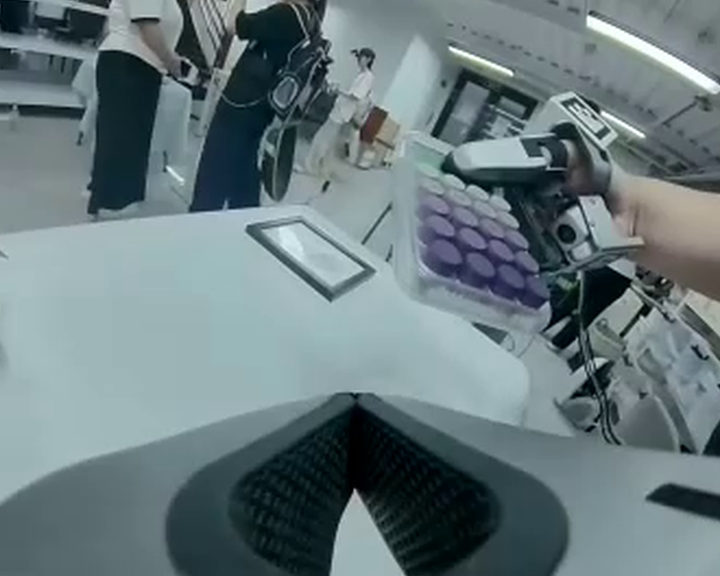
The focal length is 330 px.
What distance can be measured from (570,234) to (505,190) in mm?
70

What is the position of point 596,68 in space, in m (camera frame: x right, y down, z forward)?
(3.285, -2.830, 3.286)

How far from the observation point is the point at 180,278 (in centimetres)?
39.9

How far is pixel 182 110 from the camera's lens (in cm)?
196.1

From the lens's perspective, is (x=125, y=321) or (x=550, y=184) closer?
(x=550, y=184)

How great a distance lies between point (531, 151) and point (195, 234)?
47.3cm

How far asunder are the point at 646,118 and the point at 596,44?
6.101 ft

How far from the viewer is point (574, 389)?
1.939 m

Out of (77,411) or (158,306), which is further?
(158,306)

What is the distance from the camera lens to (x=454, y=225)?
7.21 inches

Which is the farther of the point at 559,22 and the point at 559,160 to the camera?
the point at 559,22

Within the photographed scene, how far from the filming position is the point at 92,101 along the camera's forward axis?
1.408 metres

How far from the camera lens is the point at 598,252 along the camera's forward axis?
241 millimetres

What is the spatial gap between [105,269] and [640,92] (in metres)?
5.560

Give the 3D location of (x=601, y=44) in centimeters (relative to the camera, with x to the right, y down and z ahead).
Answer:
(284.1, -266.0, 264.4)

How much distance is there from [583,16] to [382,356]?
4.226m

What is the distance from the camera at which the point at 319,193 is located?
335.0 cm

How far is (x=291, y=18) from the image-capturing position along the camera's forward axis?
1.177m

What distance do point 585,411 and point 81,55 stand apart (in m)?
4.708

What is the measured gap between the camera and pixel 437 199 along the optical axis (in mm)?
188

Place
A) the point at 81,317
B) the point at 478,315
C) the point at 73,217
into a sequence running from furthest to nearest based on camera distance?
the point at 73,217, the point at 81,317, the point at 478,315

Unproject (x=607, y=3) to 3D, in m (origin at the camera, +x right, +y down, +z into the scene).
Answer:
(2.394, -2.539, 1.941)

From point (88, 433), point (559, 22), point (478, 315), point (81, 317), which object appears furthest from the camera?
point (559, 22)
